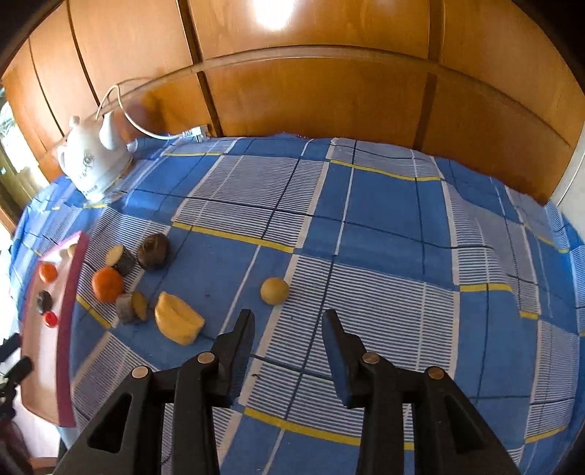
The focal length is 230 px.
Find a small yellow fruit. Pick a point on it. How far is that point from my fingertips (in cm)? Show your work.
Where the fingertips would meet: at (289, 317), depth ≈ 12.9 cm
Small yellow fruit: at (275, 291), depth ≈ 18.8 cm
Ahead = object depth - fingertip depth = 18.8 - 12.9 = 5.9 cm
Right of the fingertips ≈ -1.2 cm
Down from the fingertips ≈ -0.7 cm
Distance = √(ahead² + right² + down²) = √(5.9² + (-1.2)² + (-0.7)²) = 6.1 cm
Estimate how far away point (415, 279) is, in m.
0.193
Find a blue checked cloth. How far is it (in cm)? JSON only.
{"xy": [443, 266], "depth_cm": 19.5}
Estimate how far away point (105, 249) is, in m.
0.249
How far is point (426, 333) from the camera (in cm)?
16.4
